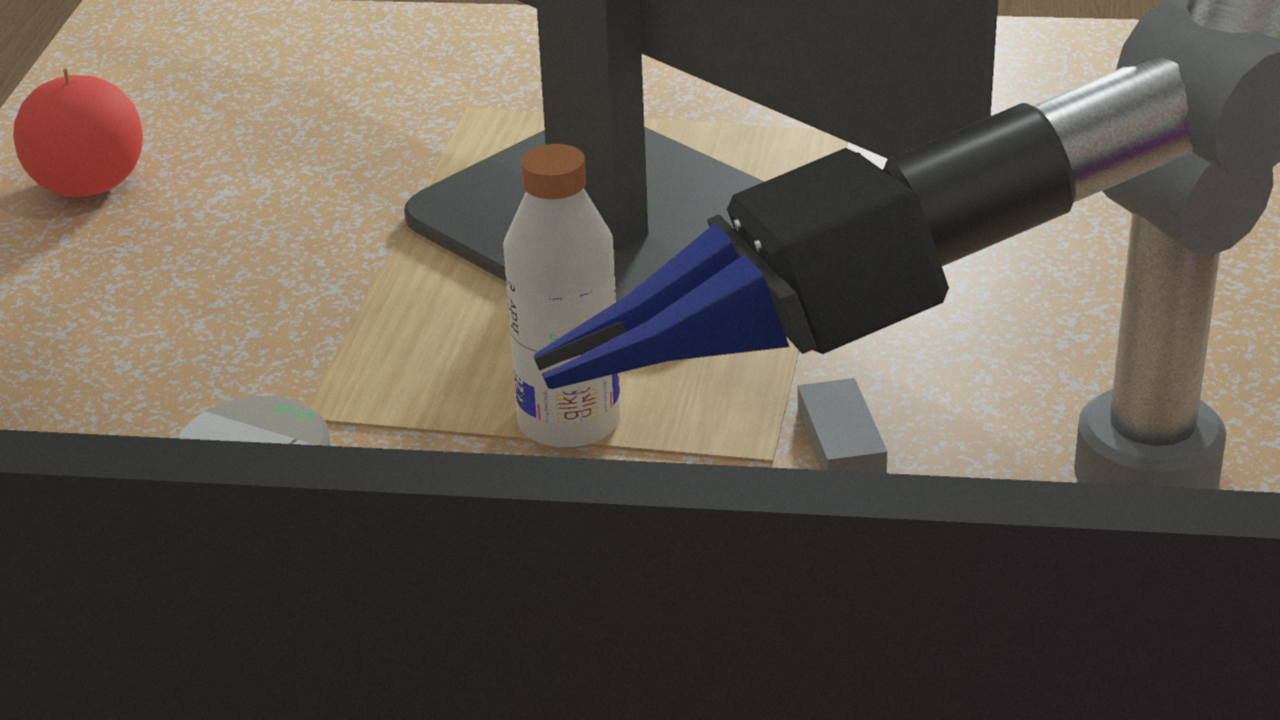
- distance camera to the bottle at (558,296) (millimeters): 1050
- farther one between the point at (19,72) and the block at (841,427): point at (19,72)
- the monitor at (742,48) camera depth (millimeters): 1124
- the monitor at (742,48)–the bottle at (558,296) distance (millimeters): 174
